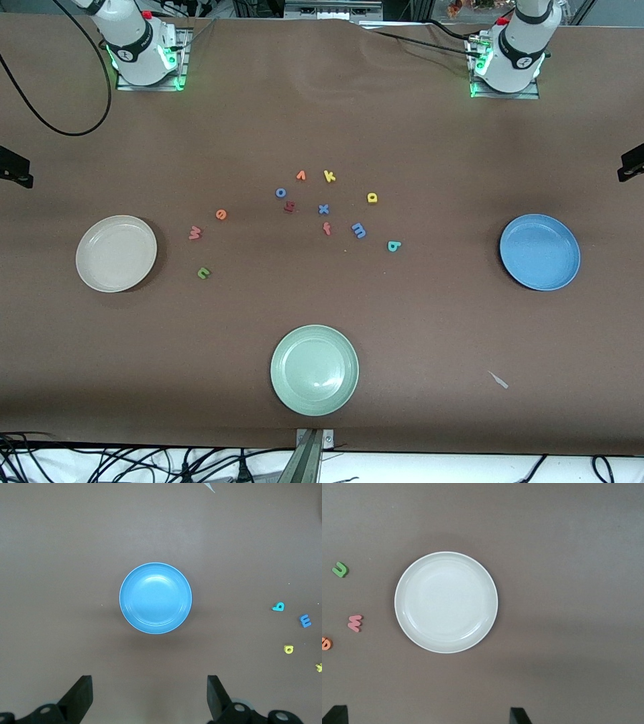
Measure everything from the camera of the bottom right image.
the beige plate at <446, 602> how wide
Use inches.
about 7.8 in
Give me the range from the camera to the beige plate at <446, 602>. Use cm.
about 55.0 cm
